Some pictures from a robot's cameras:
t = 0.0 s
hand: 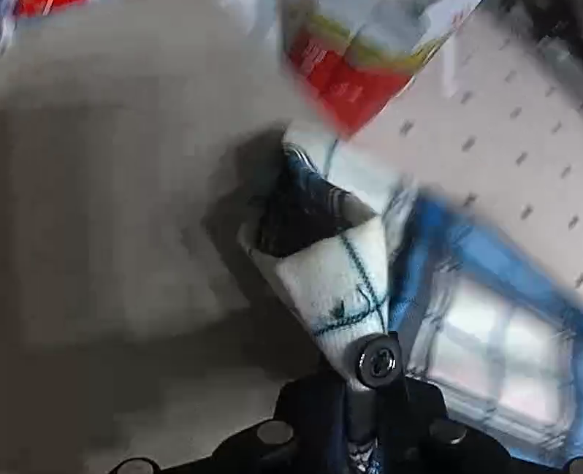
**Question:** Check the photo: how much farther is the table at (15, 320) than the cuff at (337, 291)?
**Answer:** 0.023 m.

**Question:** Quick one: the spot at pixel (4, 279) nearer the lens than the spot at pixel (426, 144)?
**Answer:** Yes.

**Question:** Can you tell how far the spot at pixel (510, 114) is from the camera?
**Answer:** 0.968 m.

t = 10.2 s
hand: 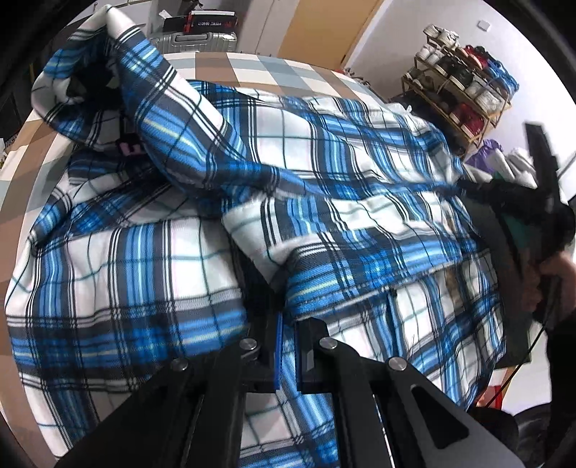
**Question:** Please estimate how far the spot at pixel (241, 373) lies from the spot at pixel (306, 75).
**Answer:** 0.431 m.

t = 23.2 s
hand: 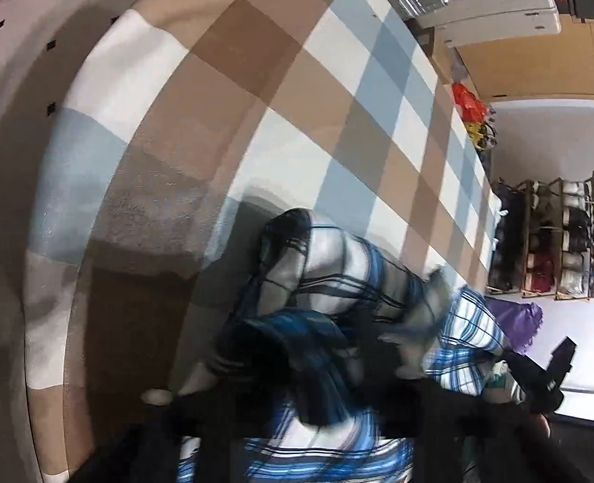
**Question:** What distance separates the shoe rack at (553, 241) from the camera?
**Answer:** 1.028 m.

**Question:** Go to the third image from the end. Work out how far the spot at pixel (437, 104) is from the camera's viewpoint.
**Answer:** 0.900 m.

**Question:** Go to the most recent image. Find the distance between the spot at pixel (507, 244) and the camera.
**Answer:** 1.223 m.

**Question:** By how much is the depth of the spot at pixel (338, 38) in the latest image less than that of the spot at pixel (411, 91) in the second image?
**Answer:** 0.813 m.

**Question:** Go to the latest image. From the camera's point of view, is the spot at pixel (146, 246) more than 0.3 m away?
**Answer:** No.

